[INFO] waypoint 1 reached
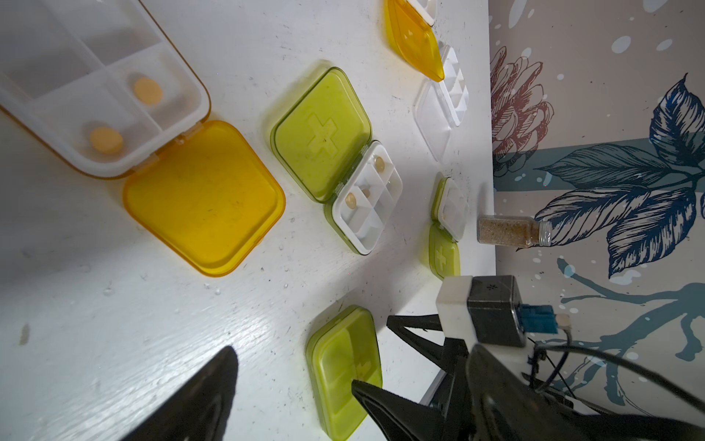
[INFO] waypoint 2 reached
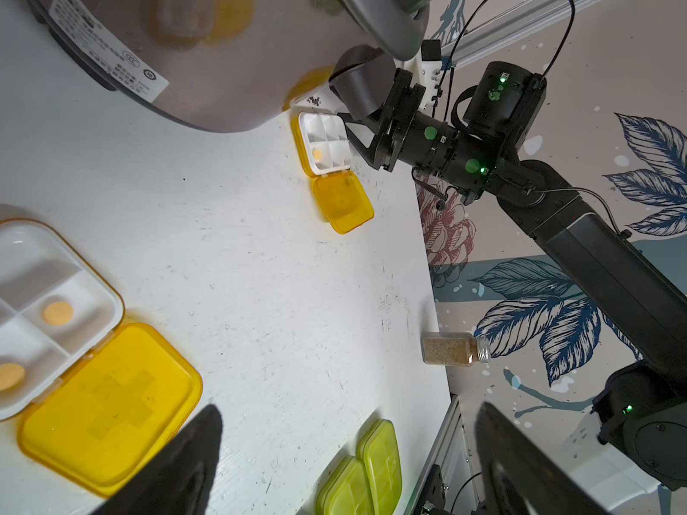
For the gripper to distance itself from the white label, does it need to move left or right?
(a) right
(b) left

(a)

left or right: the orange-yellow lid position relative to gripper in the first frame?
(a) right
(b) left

(b)

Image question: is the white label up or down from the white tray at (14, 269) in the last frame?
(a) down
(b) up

(b)

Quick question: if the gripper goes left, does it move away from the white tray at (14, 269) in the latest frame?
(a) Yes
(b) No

(b)

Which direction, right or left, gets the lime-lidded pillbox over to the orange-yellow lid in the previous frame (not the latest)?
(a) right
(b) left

(b)

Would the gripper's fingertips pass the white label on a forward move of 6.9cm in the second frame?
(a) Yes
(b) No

(b)

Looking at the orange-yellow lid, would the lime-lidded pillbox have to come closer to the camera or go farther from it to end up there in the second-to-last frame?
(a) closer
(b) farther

(a)

